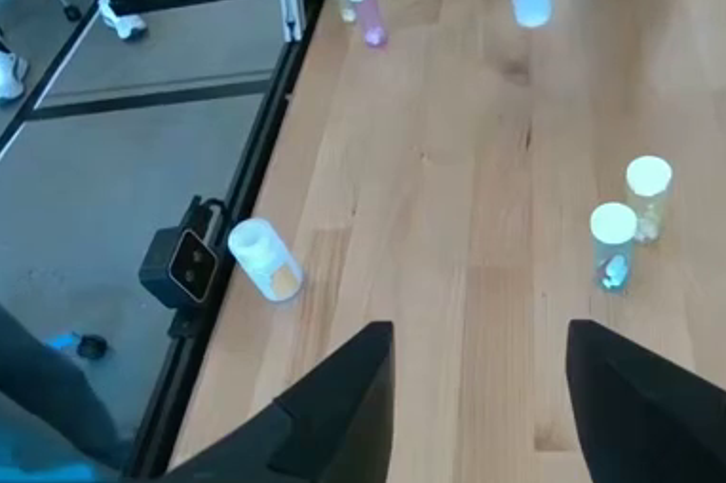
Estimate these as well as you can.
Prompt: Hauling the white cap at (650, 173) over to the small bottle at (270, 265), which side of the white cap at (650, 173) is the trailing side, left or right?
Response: right

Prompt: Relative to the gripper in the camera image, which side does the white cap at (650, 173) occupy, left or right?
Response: right

